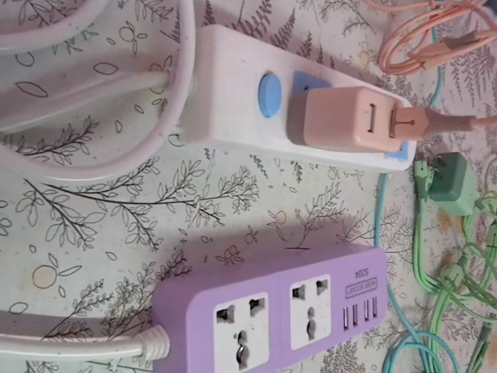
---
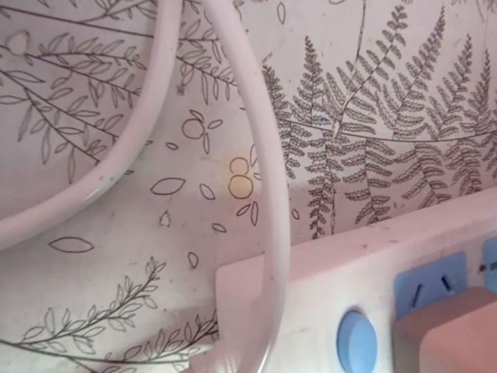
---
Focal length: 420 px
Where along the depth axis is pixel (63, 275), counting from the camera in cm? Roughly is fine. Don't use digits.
thirteen centimetres
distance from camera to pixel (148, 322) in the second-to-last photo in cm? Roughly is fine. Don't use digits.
twenty-one centimetres
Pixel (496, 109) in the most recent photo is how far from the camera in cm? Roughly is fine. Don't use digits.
nineteen centimetres
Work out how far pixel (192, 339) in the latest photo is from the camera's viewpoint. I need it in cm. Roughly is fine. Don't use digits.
fourteen centimetres
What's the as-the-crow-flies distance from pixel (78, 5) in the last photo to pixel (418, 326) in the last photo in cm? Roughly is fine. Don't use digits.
thirteen centimetres
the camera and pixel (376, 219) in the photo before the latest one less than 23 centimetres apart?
no
